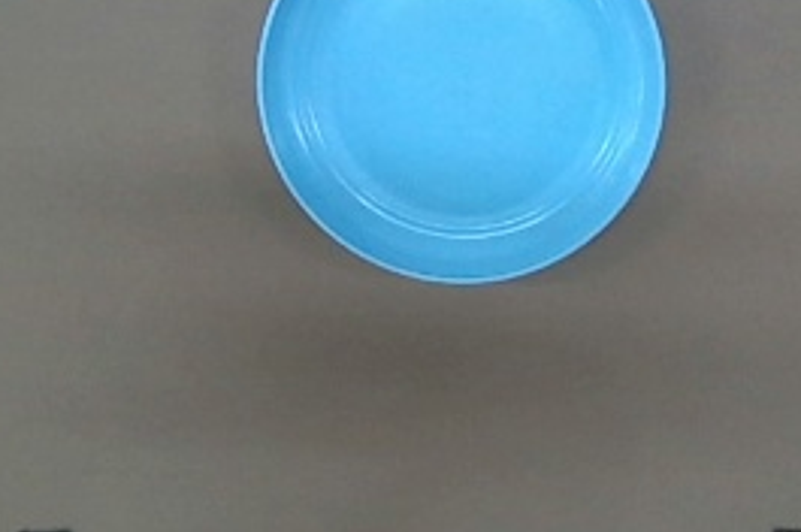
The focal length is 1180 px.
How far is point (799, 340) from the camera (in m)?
0.62
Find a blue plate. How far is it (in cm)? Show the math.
Position in the image: (463, 71)
Edges: (258, 83), (663, 83)
Apparent size = 663 − 258 = 405 px
True size ≈ 19.6 cm
Distance = focal length × true size / apparent size = 1180 × 19.6 / 405 = 57.1 cm
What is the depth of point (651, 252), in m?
0.61
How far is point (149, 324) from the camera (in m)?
0.61
